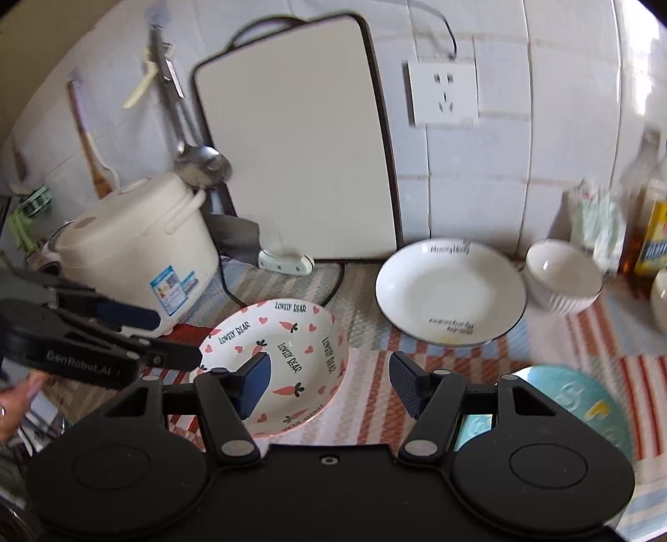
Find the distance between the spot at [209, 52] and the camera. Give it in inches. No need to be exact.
13 in from the camera.
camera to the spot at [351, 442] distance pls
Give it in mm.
283 mm.
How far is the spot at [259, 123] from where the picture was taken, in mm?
Roughly 389 mm.
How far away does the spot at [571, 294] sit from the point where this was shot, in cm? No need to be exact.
The spot at [571, 294] sits about 32 cm away.
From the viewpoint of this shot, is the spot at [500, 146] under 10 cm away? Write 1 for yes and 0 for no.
0
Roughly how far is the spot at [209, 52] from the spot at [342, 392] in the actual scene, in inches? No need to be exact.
20 in or so.
